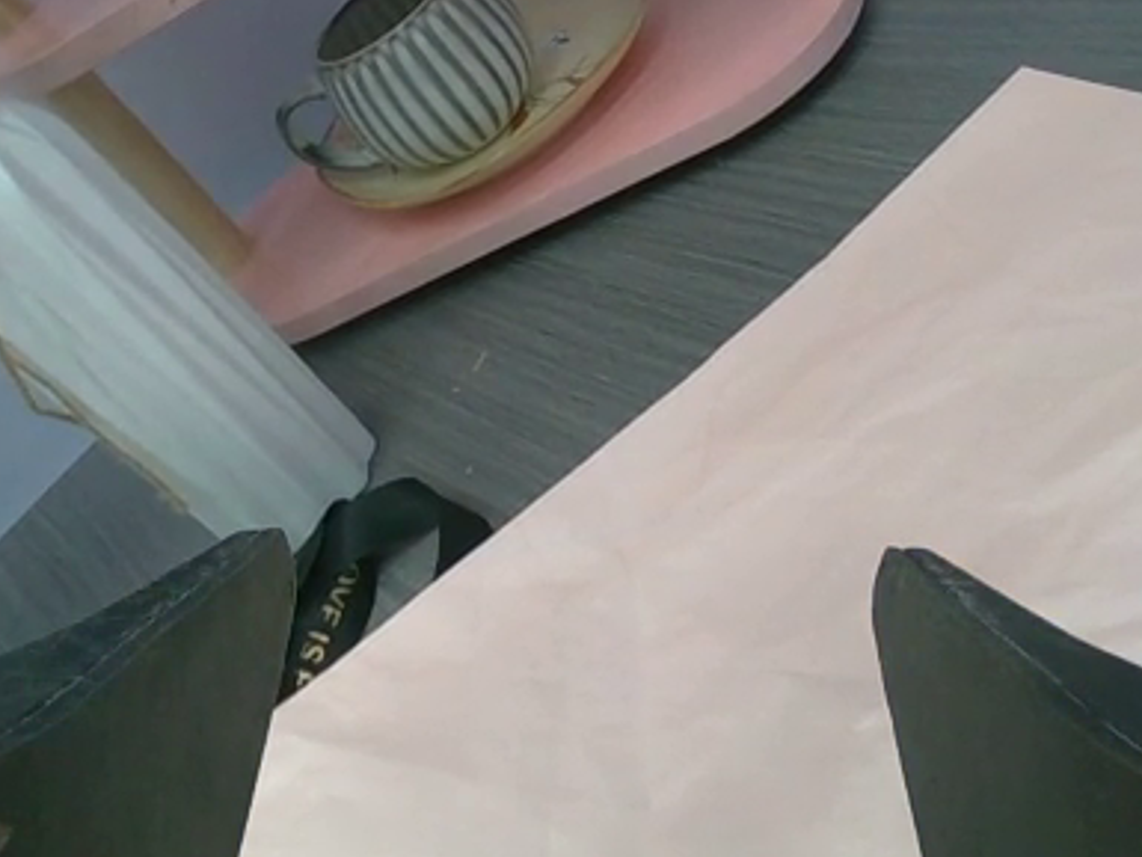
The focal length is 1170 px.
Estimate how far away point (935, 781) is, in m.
0.125
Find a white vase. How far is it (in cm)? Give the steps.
Location: (123, 336)
Edge pixels: (12, 376), (166, 223)
Apparent size = √((166 − 12)² + (376 − 223)²) = 217 px
Physical size ≈ 7.9 cm
Distance = focal length × physical size / apparent size = 1170 × 7.9 / 217 = 42.6 cm
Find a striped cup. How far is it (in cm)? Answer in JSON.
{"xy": [425, 60], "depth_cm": 52.4}
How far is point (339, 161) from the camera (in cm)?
58.3
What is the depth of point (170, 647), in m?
0.111
